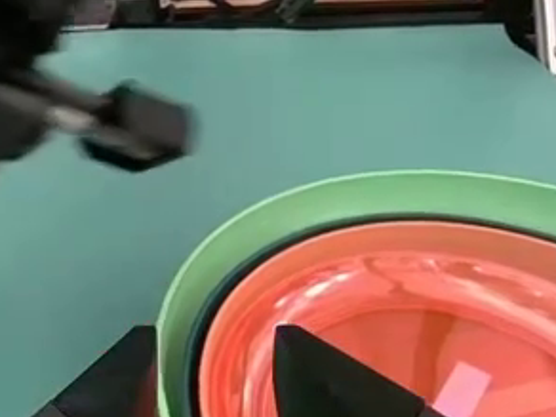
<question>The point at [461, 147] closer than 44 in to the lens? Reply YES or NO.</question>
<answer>YES</answer>
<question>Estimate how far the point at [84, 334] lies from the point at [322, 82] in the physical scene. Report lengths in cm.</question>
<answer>32.8 cm</answer>
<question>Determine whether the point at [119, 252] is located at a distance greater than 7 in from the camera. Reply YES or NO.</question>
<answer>YES</answer>
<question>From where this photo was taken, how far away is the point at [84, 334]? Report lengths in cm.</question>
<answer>27.6 cm</answer>
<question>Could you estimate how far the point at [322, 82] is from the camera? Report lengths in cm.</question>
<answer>53.3 cm</answer>
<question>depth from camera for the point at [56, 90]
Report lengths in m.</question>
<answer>0.215 m</answer>
